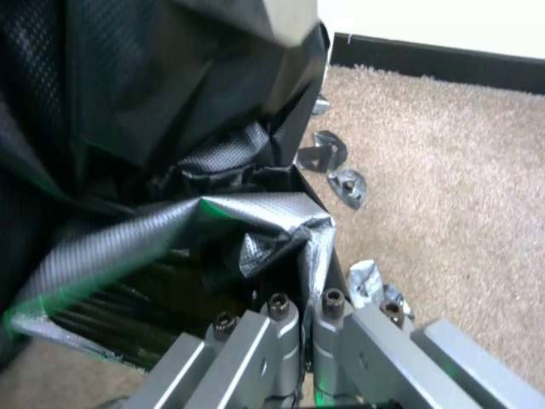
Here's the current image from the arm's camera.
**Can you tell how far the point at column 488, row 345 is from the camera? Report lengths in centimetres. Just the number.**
34

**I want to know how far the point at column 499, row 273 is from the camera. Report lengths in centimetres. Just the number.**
38

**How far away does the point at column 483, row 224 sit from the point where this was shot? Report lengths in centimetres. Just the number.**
42

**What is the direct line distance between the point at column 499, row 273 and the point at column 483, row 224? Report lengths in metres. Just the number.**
0.06

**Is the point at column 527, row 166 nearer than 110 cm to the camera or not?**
Yes.

